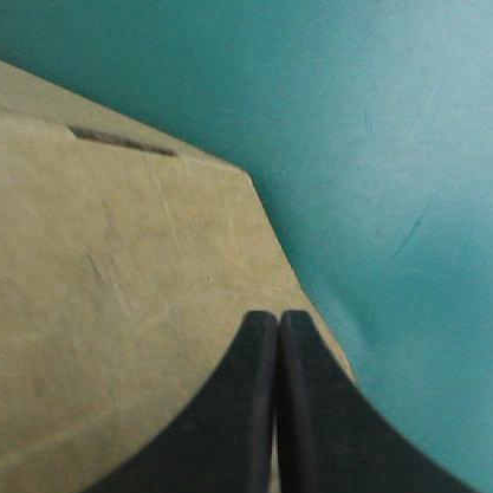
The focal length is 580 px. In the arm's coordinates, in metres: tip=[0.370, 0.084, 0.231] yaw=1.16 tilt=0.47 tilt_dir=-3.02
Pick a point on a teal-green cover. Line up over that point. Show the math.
Teal-green cover: pixel (462, 121)
Spot straight below the gripper: (357, 283)
Offset right in the picture ≈ 0.046 m
Offset up in the picture ≈ 0.075 m
Picture right, in the arm's axes = (cos(yaw), sin(yaw)) = (cos(1.16), sin(1.16)) = (0.399, 0.917)
Picture up, in the arm's axes = (-sin(yaw), cos(yaw)) = (-0.917, 0.399)
Move = offset right × picture right + offset up × picture up = 0.046 × (0.399, 0.917) + 0.075 × (-0.917, 0.399) = (-0.050, 0.072) m
New position = tip + move = (0.370, 0.084) + (-0.050, 0.072) = (0.320, 0.156) m
Distance to move = √((-0.050)² + 0.072²) = 0.088 m
Lined up before moving (within 0.02 m)? 0.088 ≥ 0.02, so no
